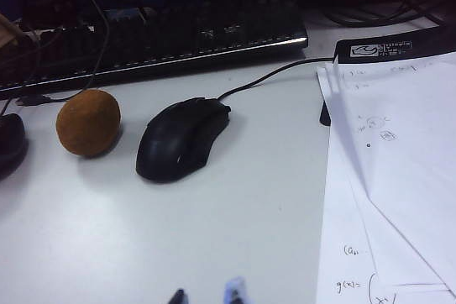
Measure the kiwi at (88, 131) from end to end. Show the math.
True span: about 6.8 cm
Edge pixels: (88, 89), (88, 158)
Apparent span = 158 - 89 = 69 px
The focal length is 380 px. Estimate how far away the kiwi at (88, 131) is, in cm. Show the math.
Distance from the camera = focal length * true span / apparent span = 380 * 6.8 / 69 = 37.4 cm
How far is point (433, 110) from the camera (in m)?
0.37
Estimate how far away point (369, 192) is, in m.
0.29
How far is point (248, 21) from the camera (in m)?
0.52
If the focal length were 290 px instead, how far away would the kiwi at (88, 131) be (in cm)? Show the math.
Distance from the camera = focal length * true span / apparent span = 290 * 6.8 / 69 = 28.6 cm
